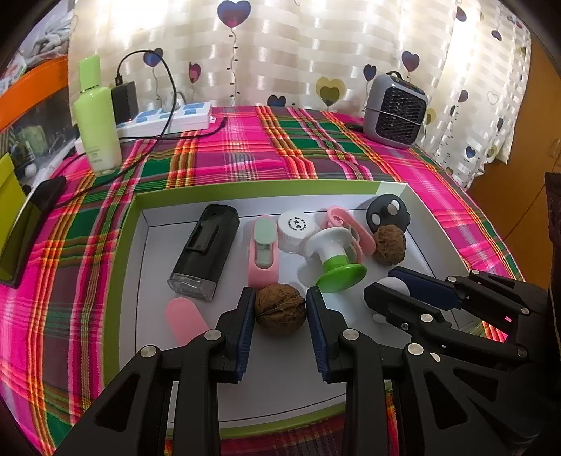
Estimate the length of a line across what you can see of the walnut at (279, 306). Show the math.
Actual size ≈ 2.9 cm
Opposite edges: (276, 283), (284, 336)
Size in the image = √((284 - 276)² + (336 - 283)²) = 54 px
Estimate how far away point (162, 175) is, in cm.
19.7
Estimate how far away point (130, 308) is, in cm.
10.2
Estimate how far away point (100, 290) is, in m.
0.112
